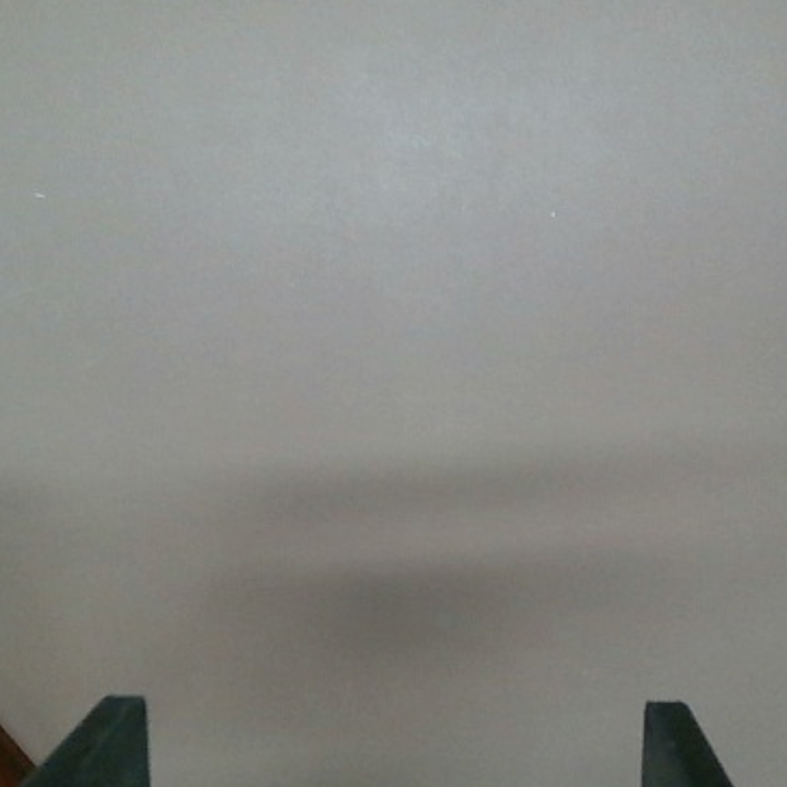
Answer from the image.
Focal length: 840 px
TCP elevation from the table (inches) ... 16.2
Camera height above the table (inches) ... 22.1
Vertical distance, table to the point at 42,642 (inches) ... 0.0
